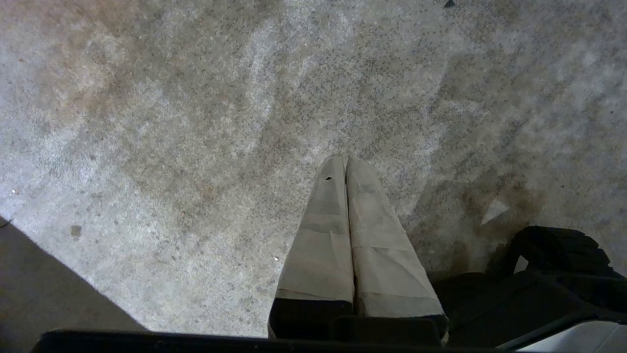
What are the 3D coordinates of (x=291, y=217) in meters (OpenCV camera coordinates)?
(-0.035, 0.059, 0.507)

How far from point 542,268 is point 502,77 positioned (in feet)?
0.88

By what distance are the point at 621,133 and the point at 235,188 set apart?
574 millimetres

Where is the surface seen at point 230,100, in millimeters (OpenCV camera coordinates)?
(-120, -117, 462)

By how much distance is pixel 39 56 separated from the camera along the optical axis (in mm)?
458

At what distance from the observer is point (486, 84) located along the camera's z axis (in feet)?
1.46

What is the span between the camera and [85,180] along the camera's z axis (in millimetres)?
506

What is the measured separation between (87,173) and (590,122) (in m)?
0.76

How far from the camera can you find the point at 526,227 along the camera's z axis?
0.48 metres

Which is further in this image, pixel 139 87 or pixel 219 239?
pixel 219 239

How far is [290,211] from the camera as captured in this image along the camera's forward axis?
504mm

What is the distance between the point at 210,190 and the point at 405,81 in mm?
336

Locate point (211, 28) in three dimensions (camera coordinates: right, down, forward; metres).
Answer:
(-0.141, -0.211, 0.438)

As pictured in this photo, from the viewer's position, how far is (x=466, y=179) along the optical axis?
48.1 centimetres

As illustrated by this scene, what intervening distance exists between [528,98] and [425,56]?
0.16 meters

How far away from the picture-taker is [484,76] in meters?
0.44

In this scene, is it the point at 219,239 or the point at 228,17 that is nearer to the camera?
the point at 228,17

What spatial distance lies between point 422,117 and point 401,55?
0.09 m

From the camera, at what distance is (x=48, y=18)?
443 mm

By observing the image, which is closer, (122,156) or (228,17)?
(228,17)

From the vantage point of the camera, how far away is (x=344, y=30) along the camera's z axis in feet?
1.42
